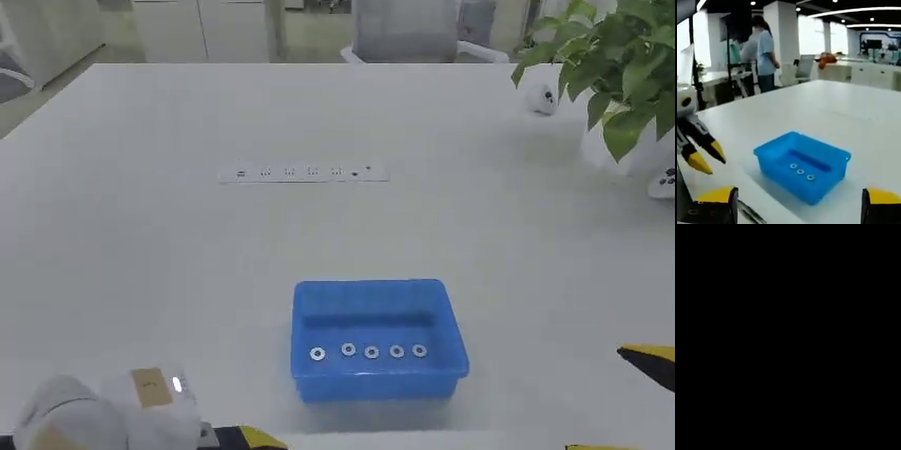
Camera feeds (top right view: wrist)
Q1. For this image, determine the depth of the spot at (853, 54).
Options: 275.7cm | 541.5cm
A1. 541.5cm

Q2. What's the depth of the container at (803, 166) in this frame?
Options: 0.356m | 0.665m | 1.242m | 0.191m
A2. 0.356m

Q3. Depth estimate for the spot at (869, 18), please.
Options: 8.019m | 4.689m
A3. 4.689m

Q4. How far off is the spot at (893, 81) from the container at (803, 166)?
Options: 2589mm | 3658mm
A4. 2589mm

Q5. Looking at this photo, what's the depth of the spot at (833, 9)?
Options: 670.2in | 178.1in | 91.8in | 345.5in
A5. 178.1in

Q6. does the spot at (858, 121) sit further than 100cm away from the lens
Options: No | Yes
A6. No

